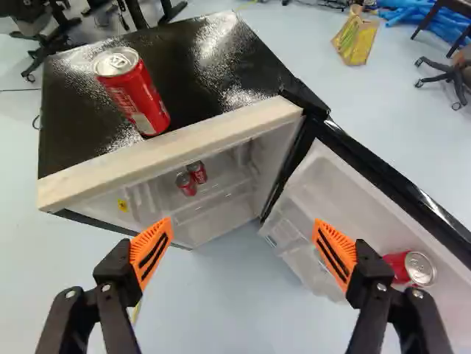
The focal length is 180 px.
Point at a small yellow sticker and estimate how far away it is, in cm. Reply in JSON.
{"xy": [123, 206], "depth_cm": 39.7}
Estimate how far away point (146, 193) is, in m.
0.55
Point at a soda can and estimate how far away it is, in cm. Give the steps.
Pixel: (134, 91)
Edges: (116, 104), (150, 77)
Apparent size = sqrt((150 - 116)^2 + (104 - 77)^2) = 43 px
Real size: about 5.7 cm
Distance = focal length * real size / apparent size = 180 * 5.7 / 43 = 23.9 cm
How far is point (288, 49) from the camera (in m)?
1.77
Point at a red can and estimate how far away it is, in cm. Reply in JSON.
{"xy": [410, 269], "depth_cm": 27.2}
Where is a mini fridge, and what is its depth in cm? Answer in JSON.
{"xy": [170, 144], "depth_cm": 27.7}
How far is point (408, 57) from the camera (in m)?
1.80
